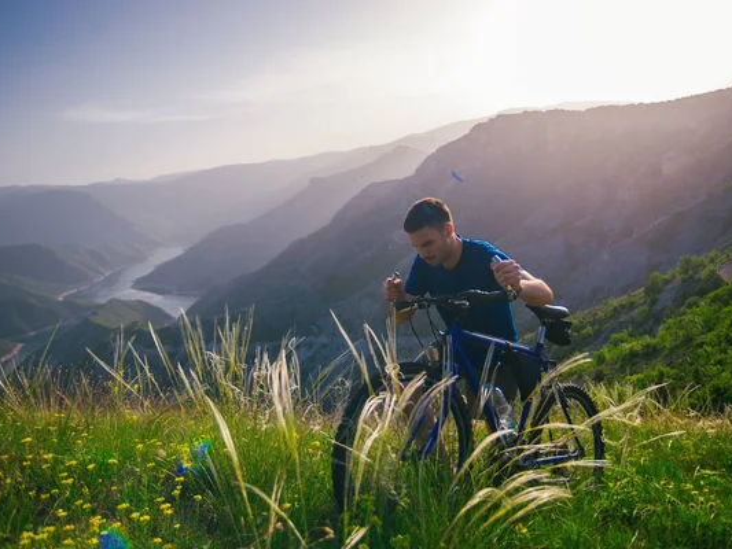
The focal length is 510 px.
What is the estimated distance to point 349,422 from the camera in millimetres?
3143

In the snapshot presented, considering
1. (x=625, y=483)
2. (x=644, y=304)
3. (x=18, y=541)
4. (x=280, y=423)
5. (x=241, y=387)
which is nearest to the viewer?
(x=280, y=423)

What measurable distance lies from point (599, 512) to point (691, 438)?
6.98 ft

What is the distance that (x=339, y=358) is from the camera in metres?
3.68

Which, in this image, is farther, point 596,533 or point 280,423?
point 596,533

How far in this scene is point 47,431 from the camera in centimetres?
406

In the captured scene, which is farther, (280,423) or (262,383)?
(262,383)

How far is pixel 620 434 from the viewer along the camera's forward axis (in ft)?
16.4

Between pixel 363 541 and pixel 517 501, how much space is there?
1.02 m

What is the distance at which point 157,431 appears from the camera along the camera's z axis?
4.28m

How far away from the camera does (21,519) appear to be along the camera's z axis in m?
2.96

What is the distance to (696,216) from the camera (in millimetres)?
56728

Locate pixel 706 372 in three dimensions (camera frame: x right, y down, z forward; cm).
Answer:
(624, 180, 933)

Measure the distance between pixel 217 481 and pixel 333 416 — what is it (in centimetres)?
231

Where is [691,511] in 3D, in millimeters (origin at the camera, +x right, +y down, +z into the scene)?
(2051, 1494, 3210)

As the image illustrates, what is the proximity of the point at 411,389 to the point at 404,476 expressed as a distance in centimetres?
96

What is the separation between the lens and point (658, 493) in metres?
3.53

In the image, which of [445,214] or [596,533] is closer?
[596,533]

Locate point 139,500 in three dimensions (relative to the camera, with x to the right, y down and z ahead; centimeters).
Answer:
(-144, 143, 325)

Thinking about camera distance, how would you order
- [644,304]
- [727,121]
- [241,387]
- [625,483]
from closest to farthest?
[625,483] < [241,387] < [644,304] < [727,121]

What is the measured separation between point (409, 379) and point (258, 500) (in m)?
1.18

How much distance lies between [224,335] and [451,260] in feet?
6.75

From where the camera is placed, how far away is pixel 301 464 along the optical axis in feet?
11.2
